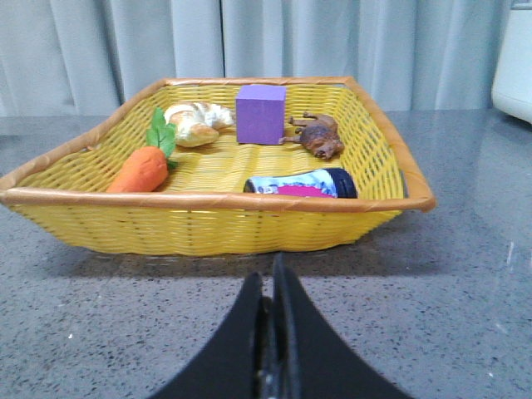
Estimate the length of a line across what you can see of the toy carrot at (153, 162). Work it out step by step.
Real span ≈ 3.7 cm
Endpoints: (135, 151), (168, 171)
Span in pixels = √((168 - 135)² + (171 - 151)²) = 39 px
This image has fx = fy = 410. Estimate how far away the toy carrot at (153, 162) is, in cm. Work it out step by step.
Distance from the camera = focal length × real span / span in pixels = 410 × 3.7 / 39 = 38.9 cm
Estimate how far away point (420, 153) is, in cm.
51.7
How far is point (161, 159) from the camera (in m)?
0.41
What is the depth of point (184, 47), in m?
0.71
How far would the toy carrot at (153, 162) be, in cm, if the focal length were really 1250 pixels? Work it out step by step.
Distance from the camera = focal length × real span / span in pixels = 1250 × 3.7 / 39 = 118.6 cm
